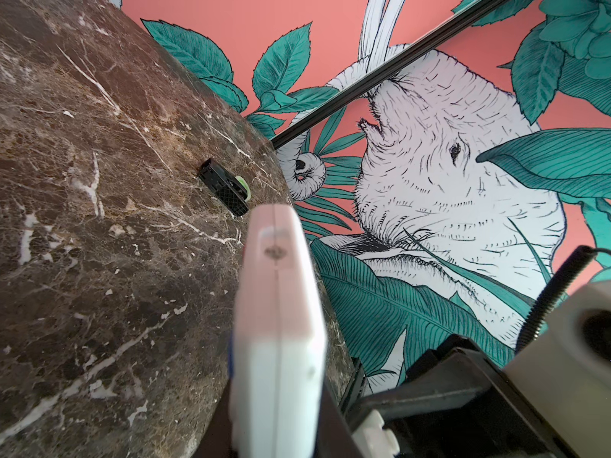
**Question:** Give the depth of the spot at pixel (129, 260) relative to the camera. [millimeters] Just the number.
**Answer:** 236

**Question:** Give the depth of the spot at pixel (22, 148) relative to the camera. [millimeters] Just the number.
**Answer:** 183

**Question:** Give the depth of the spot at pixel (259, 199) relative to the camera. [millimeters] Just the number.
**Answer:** 591

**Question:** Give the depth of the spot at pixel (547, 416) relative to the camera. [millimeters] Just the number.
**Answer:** 151

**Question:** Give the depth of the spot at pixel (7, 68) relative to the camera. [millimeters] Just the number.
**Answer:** 191

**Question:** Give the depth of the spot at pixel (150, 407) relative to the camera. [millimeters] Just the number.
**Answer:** 208

